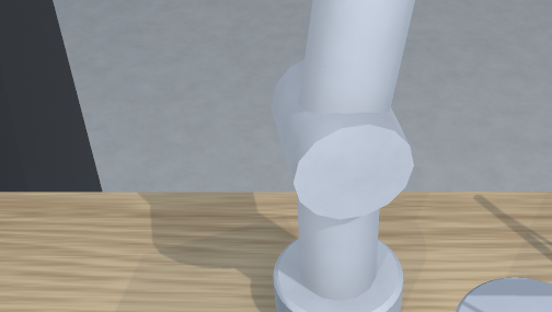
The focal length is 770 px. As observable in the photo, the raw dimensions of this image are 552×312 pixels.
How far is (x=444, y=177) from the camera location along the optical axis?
6.699 ft

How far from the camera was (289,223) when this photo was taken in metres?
0.69

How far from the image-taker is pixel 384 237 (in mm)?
670

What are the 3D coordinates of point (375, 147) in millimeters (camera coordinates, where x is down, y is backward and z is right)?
(-5, -468, 60)

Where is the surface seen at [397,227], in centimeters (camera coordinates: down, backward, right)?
(6.2, -67.9, 10.6)

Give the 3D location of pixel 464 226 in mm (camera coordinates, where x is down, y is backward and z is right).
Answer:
(61, -676, 165)

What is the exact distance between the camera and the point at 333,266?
55.1 cm

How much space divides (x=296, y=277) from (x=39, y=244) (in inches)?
9.55

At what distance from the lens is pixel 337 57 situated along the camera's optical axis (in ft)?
1.46

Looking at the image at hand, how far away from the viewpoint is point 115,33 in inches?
106.45

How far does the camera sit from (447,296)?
61.7cm

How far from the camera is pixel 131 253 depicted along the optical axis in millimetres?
670

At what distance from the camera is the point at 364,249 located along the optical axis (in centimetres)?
54.7
